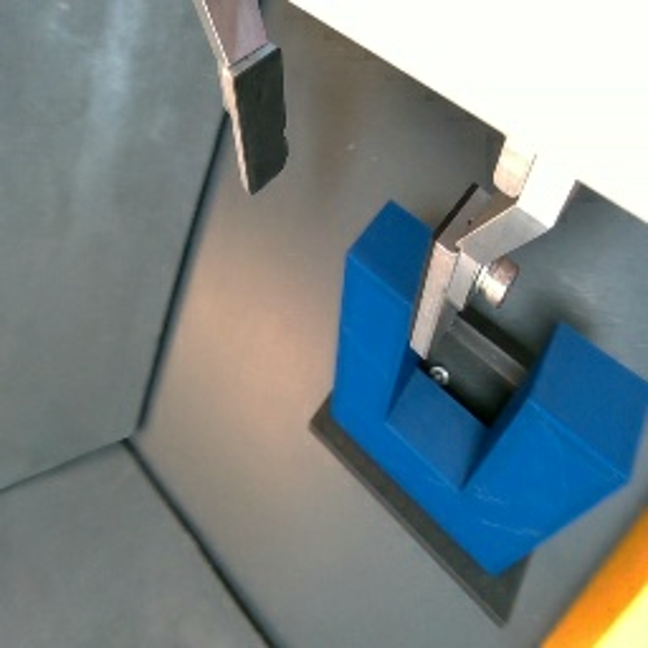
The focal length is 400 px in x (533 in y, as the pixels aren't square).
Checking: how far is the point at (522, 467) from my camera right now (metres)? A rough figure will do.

0.14 metres

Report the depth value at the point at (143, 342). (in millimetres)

317 millimetres

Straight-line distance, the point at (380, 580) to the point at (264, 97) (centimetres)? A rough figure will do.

22 centimetres

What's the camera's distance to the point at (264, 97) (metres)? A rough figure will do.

0.14 metres

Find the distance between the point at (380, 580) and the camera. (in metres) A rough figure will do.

0.25 metres

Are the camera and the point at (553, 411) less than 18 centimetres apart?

Yep

